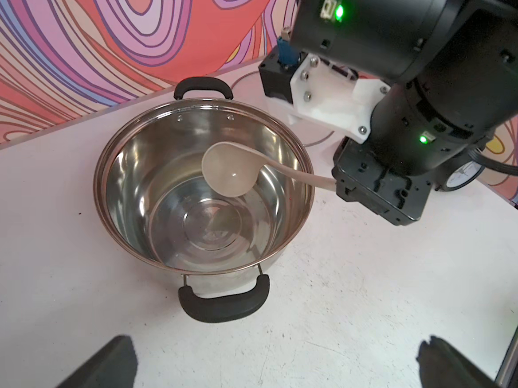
Query: What distance along the pointing axis separates the jaws from the black side handle @ (228, 308)?
Result: Around 5.1 inches forward.
Query: From the fingertips, how far forward (along the gripper axis) is the steel pot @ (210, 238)?
Result: 11.7 inches forward.
Query: How far is the black side handle @ (228, 308) laterally from where the fingertips are?
Result: About 1.8 inches to the left.
Query: Which way should I jog the tool to line it up with the steel pot, left or right?
Result: Hmm, left.
